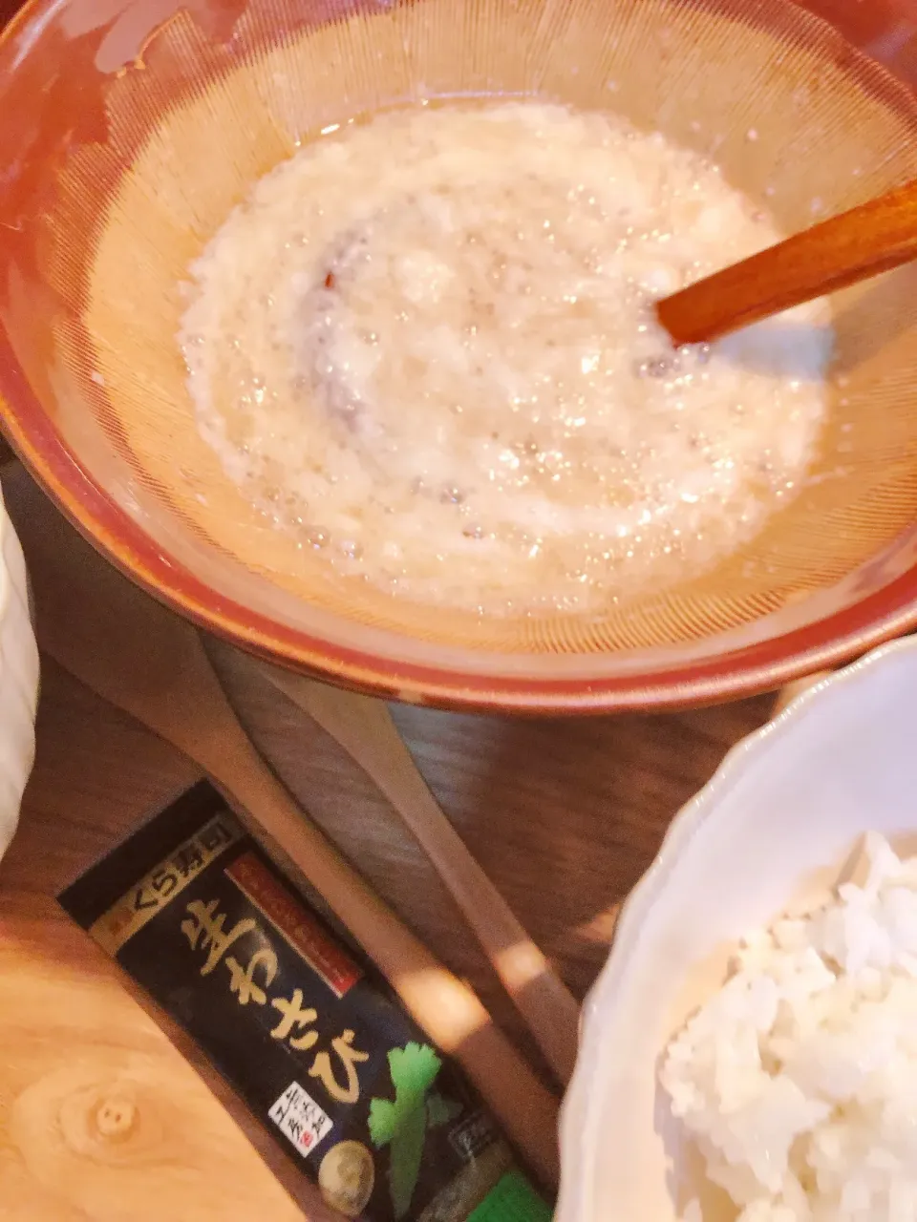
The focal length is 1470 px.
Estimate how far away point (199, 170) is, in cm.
36.0
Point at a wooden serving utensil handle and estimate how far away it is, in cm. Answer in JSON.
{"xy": [406, 967], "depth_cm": 30.2}
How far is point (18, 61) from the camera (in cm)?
31.7
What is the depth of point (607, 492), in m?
0.340
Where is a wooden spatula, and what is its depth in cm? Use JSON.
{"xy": [446, 858], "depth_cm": 31.1}
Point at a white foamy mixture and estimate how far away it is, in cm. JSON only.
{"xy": [499, 361], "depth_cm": 35.5}
